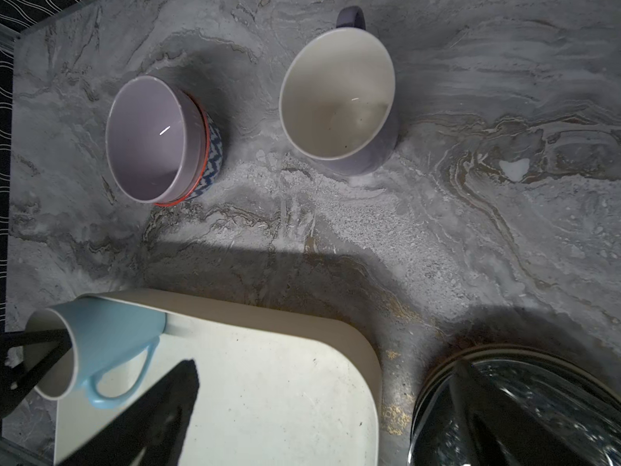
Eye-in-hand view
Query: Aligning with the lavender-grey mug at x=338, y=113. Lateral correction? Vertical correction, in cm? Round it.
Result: Right: 2 cm, up: 6 cm.
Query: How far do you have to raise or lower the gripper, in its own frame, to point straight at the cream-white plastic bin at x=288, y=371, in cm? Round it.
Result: Down: 17 cm.
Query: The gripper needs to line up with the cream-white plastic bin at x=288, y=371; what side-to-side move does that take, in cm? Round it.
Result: Left: 4 cm.
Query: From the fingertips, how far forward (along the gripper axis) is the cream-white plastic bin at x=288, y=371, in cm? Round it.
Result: 12 cm.
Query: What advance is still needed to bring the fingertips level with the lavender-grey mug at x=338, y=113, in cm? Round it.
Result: 23 cm.
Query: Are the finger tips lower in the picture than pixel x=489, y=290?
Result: Yes.
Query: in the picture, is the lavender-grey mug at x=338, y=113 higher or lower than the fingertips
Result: Higher.
